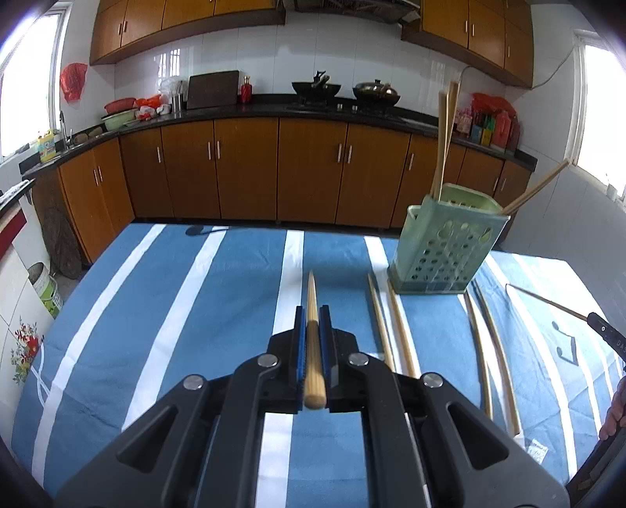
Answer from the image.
**I'd like to know the distance between the spot at pixel (165, 303) and the pale green perforated plastic holder near (445, 250). Answer in mm.**
It comes to 358 millimeters.

**distance the spot at pixel (308, 106) and the spot at pixel (152, 403)
Answer in mm.**
Close to 1553 millimeters.

**Next: the spot at pixel (165, 303) or the spot at pixel (288, 415), which is closer to the camera?**
The spot at pixel (288, 415) is nearer.

**distance from camera to the pale green perforated plastic holder near (445, 250)? Answer in mm.**
265 millimeters, roughly.

**From the camera's point of view, which is nearer: the spot at pixel (461, 320) or the spot at pixel (308, 106)?**
The nearer one is the spot at pixel (461, 320).

